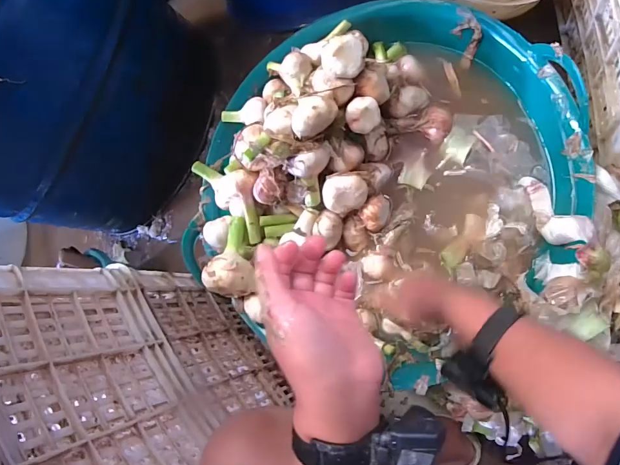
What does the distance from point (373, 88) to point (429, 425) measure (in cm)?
40.9

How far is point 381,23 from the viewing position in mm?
551

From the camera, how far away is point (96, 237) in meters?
0.995

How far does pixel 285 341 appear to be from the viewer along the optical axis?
0.780 ft

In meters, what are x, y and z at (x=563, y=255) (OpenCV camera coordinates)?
(0.321, 0.029, 0.432)

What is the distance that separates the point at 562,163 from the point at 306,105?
34.0 cm

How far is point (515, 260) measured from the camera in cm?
48.0

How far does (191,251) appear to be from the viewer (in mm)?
572

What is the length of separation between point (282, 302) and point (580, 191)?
38.5 centimetres

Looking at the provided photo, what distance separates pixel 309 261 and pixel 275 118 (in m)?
0.244

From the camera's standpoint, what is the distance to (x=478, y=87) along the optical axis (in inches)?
20.77

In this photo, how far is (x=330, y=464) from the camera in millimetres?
222

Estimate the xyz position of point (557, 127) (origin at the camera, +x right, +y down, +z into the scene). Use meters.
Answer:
(0.313, -0.144, 0.429)

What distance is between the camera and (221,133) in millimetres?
612

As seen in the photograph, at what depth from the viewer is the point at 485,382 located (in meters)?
0.330

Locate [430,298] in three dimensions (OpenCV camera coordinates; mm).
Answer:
(118, 66, 378)
